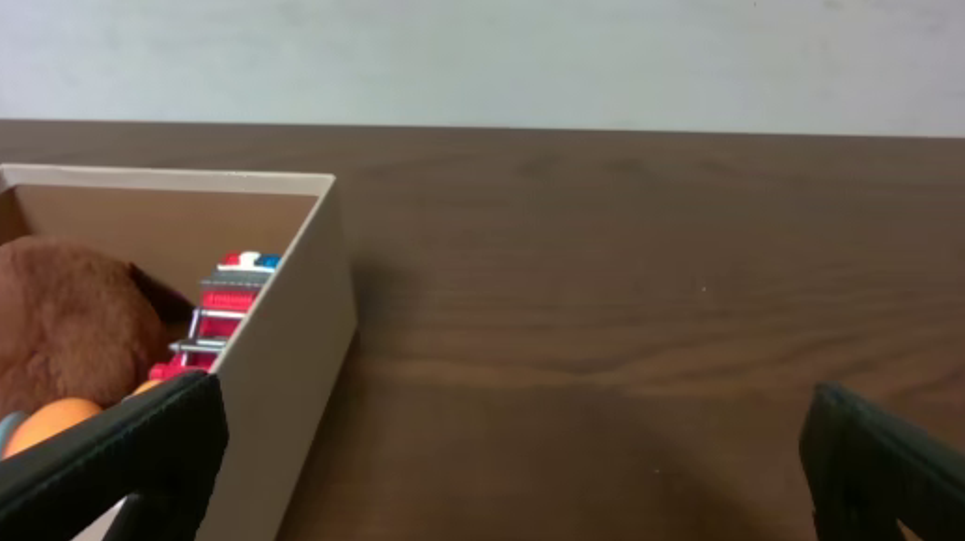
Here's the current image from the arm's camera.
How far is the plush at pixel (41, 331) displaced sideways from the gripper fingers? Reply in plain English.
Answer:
The lateral offset of the plush at pixel (41, 331) from the gripper fingertips is 194 mm to the left.
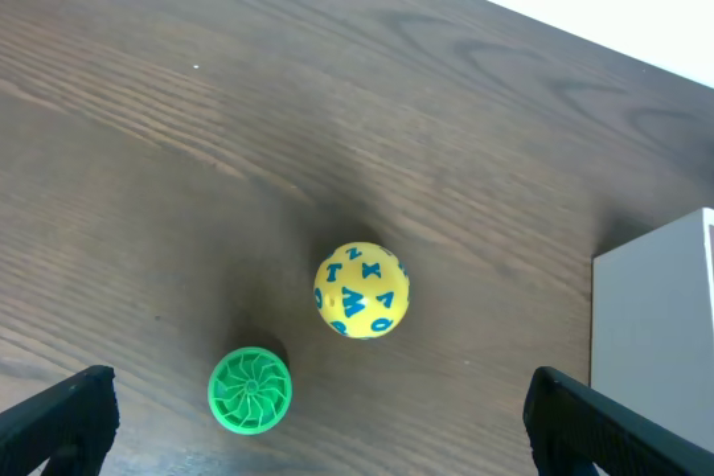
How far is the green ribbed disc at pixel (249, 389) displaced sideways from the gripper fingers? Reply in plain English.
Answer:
The lateral offset of the green ribbed disc at pixel (249, 389) from the gripper fingertips is 40 mm to the left.
